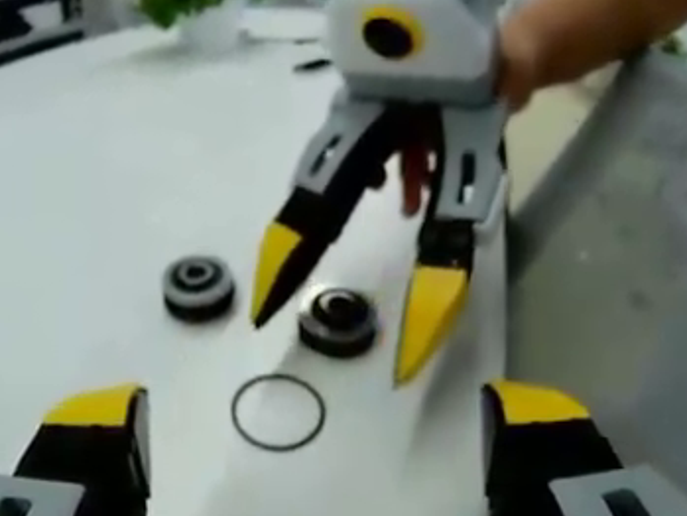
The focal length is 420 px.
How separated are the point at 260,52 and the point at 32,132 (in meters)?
0.552

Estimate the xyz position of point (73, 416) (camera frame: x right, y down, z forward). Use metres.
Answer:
(-0.060, 0.039, 0.077)

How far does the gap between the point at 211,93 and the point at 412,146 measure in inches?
17.69

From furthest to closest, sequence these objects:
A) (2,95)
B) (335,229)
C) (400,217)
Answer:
1. (2,95)
2. (400,217)
3. (335,229)

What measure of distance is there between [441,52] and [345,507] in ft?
0.636

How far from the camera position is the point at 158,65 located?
0.705 metres

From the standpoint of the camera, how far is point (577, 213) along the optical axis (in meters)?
0.282

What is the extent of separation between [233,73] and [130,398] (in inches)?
26.73

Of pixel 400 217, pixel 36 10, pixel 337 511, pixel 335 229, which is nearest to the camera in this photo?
pixel 337 511

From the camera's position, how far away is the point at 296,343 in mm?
223

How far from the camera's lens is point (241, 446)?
0.172 metres

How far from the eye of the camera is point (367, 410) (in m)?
0.194

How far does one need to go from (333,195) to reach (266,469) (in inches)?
5.10

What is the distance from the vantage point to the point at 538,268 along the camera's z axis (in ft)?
1.010

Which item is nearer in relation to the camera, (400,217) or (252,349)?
(252,349)

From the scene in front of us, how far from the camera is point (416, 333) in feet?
0.522

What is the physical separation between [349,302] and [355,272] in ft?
0.164

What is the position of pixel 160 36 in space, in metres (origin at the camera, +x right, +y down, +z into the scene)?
(-0.537, -0.642, 1.019)

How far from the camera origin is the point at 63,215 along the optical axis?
0.941 ft

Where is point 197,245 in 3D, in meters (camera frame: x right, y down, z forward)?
(-0.102, -0.007, 0.281)

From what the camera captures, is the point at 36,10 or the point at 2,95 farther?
the point at 36,10

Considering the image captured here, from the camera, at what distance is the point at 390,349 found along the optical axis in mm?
226

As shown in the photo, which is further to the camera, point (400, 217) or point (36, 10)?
point (36, 10)
